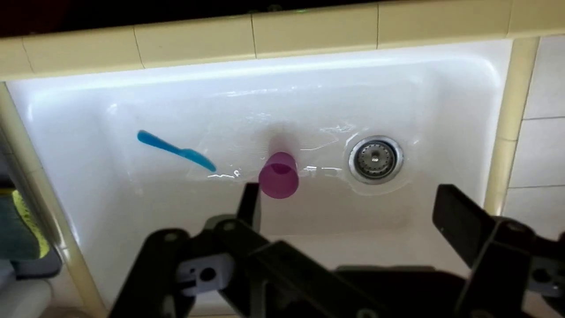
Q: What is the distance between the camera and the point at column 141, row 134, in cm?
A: 67.0 cm
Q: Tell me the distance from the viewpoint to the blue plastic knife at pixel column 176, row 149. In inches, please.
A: 26.9 in
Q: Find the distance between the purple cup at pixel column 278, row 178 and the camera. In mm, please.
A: 655 mm
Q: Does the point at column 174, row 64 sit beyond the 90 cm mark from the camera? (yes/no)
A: No
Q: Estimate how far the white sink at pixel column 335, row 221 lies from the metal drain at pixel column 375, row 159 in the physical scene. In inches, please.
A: 6.7 in
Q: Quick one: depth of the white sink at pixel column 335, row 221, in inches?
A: 29.2 in
